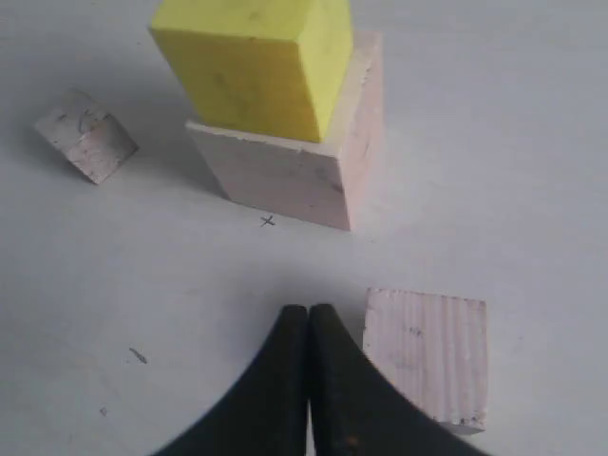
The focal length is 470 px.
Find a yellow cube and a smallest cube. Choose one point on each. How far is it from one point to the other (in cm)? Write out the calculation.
Yellow cube: pixel (260, 66), depth ≈ 17.5 cm
Smallest cube: pixel (77, 127), depth ≈ 30.0 cm
Difference across the image ≈ 12.8 cm
Depth difference = 30.0 - 17.5 = 12.5 cm
Total distance = √(difference across the image² + depth difference²) = √(12.8² + 12.5²) = 17.9 cm
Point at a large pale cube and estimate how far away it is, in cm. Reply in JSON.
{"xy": [307, 180], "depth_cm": 23.5}
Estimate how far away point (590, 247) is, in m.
0.250
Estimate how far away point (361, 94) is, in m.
0.222
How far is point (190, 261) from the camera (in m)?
0.286
